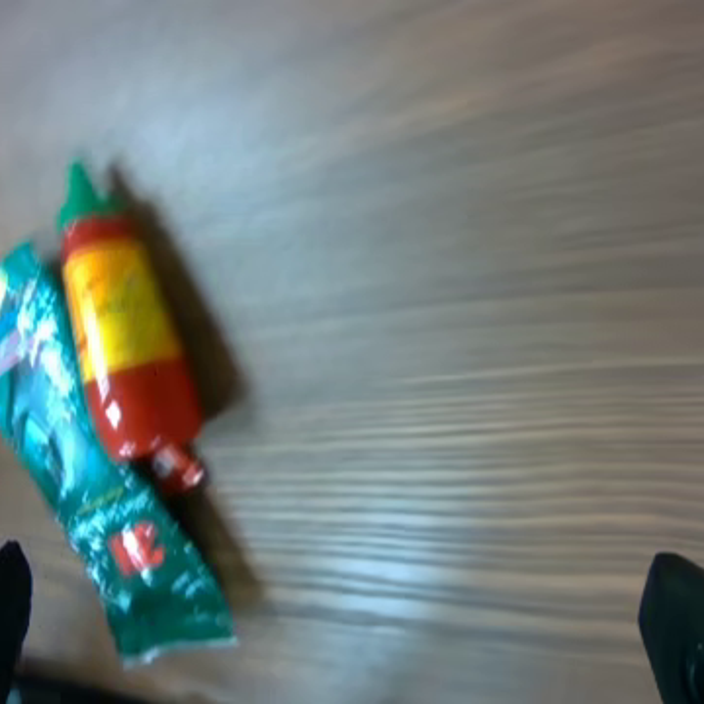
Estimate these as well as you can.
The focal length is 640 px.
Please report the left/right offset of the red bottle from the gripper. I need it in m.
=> left 0.114 meters
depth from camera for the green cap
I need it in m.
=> ~0.373 meters
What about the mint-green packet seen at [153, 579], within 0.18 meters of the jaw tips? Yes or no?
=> no
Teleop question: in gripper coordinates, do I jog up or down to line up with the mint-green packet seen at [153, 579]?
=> down
